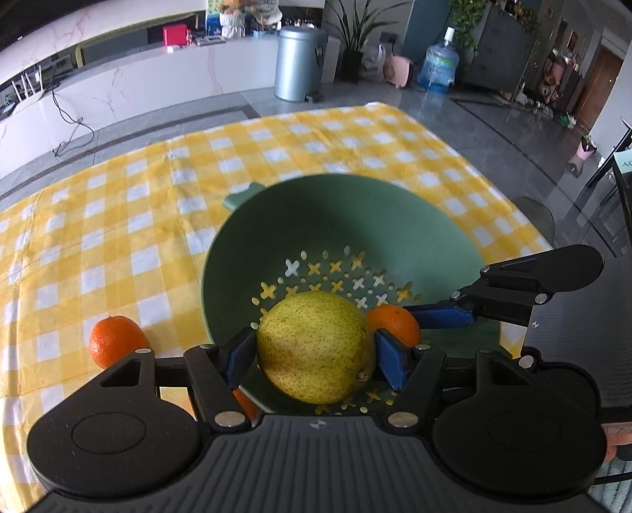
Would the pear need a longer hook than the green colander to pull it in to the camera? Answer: No
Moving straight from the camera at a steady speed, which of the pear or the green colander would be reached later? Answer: The green colander
